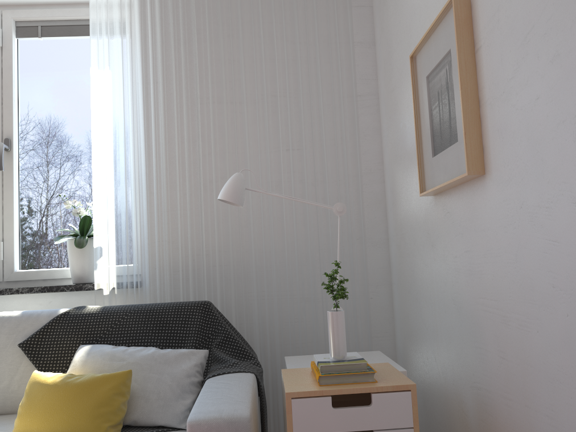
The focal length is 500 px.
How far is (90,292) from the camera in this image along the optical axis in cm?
239

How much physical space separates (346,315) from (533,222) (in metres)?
1.33

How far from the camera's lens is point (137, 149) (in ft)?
7.82

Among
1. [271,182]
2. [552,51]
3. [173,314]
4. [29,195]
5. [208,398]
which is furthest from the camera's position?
[29,195]

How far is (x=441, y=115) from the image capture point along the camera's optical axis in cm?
158

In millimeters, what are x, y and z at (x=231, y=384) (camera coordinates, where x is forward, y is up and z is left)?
(1604, -538, 179)

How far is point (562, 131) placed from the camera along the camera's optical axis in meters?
1.03

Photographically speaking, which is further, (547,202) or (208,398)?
(208,398)

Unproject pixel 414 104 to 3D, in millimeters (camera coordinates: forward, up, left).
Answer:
(1842, 406, -459)

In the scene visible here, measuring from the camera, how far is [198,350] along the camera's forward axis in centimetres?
186

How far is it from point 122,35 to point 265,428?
1.90 metres

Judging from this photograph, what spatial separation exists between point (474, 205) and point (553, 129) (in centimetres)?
44

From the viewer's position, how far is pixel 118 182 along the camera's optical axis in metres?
2.37

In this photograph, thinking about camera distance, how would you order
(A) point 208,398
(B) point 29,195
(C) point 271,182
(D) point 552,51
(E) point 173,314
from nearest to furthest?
(D) point 552,51
(A) point 208,398
(E) point 173,314
(C) point 271,182
(B) point 29,195

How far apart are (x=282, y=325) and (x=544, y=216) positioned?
1458mm

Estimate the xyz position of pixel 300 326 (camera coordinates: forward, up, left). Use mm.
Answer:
(2363, -519, -57)

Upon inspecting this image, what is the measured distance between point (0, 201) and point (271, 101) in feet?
4.93

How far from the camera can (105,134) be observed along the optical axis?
7.84 feet

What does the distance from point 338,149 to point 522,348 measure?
142cm

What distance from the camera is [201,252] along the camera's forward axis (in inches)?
92.8

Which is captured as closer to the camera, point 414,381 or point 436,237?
point 436,237

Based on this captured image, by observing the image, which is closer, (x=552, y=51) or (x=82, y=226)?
(x=552, y=51)

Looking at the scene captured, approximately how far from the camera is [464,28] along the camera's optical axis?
56.4 inches
